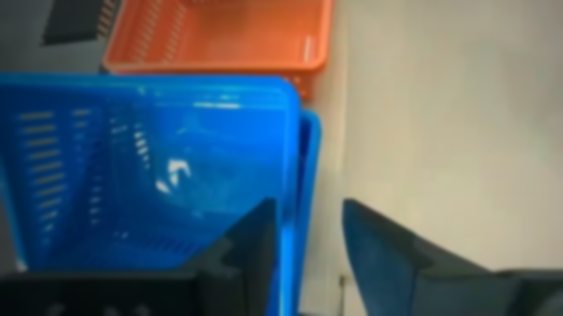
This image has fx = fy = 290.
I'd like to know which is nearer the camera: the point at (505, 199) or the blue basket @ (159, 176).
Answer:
the blue basket @ (159, 176)
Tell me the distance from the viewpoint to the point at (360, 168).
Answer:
35 centimetres
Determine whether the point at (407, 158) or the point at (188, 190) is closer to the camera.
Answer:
the point at (188, 190)
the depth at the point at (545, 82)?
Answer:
33 centimetres
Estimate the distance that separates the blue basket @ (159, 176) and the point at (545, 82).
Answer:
43 centimetres
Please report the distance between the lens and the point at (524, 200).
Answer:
30 centimetres
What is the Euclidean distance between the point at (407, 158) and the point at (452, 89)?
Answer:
11 centimetres
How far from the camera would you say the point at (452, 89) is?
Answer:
35 centimetres
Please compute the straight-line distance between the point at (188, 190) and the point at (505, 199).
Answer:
33 centimetres
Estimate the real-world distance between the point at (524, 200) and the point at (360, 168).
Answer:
17 centimetres
